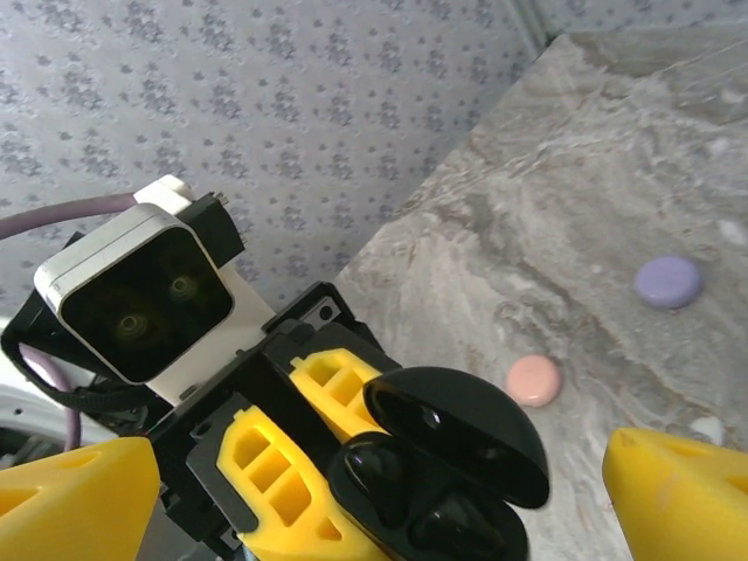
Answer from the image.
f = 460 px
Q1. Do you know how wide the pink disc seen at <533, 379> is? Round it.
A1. I'd say 5cm.

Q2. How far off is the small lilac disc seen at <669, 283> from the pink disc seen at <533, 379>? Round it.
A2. Just about 14cm.

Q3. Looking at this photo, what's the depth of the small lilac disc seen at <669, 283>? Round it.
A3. I'd estimate 39cm.

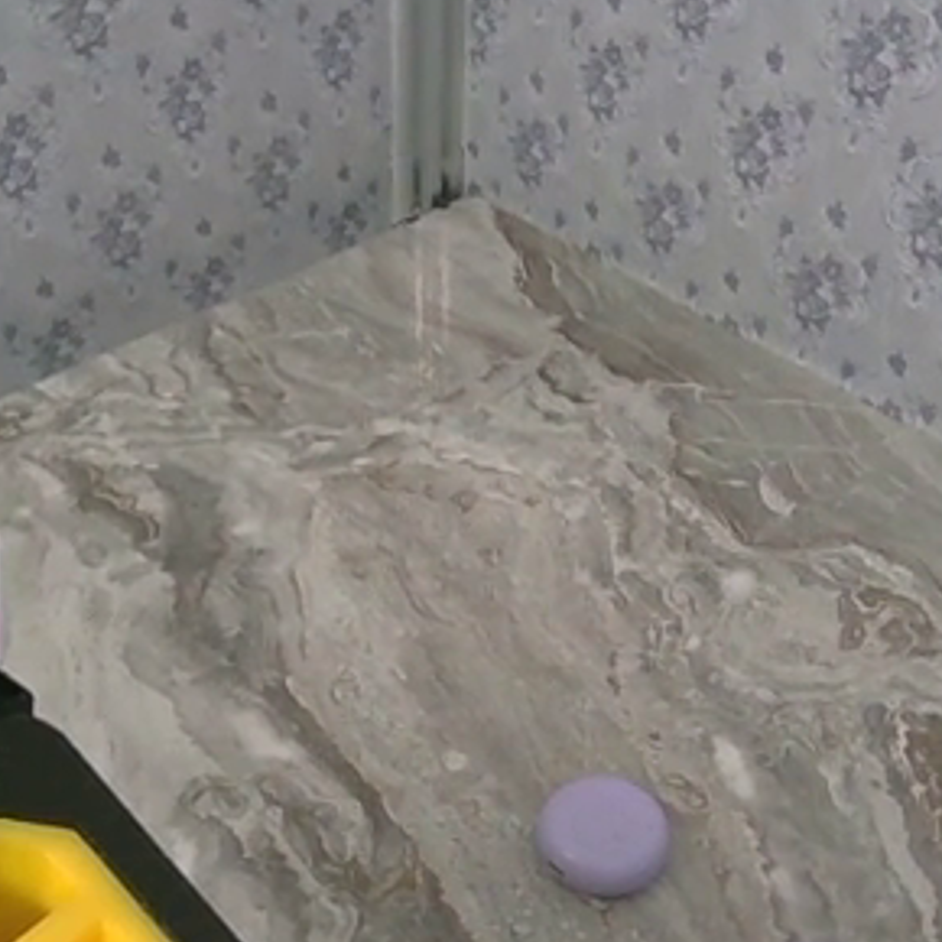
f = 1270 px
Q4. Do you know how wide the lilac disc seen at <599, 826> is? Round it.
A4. I'd say 5cm.

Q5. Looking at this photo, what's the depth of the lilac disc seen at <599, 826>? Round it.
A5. I'd estimate 48cm.

